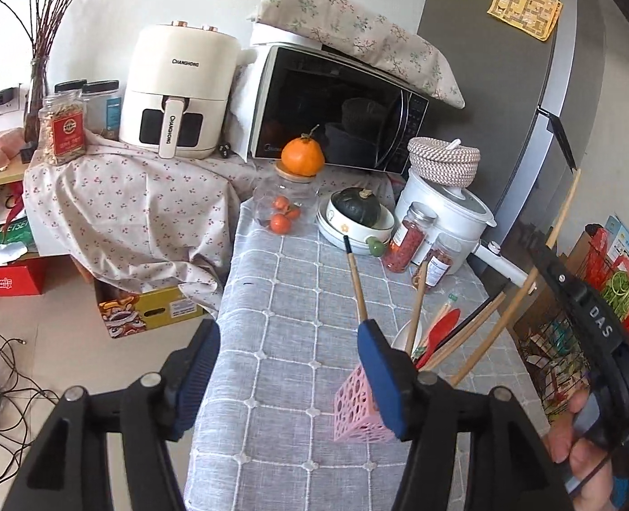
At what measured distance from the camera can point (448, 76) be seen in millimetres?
546

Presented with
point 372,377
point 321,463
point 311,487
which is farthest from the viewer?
point 321,463

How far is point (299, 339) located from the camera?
368 millimetres

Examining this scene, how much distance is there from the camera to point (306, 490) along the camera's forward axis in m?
0.21

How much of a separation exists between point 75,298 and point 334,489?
2.621ft

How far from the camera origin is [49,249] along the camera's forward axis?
39.6 cm

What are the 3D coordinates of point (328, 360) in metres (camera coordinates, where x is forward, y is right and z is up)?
(0.354, 0.021, -0.141)

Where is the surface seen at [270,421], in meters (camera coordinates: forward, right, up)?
(0.263, -0.045, -0.184)

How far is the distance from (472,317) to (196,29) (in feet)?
2.02

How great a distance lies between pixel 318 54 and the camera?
1.412ft

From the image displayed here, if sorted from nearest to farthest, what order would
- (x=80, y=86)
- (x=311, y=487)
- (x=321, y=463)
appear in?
(x=311, y=487) → (x=321, y=463) → (x=80, y=86)

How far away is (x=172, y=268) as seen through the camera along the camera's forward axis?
0.57 m

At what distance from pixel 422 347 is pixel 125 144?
2.001 ft

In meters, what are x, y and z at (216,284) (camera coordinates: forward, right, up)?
(0.620, -0.230, -0.068)

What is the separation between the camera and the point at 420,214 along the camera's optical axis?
0.49 m

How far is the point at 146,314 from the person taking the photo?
1.850 feet

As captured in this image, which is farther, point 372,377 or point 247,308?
point 247,308

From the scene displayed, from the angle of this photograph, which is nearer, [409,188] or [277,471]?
[277,471]

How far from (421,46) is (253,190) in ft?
1.78

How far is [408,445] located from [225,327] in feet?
0.97

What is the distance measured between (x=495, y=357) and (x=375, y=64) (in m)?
0.65

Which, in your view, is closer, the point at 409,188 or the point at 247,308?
the point at 247,308

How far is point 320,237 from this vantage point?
1.903 ft
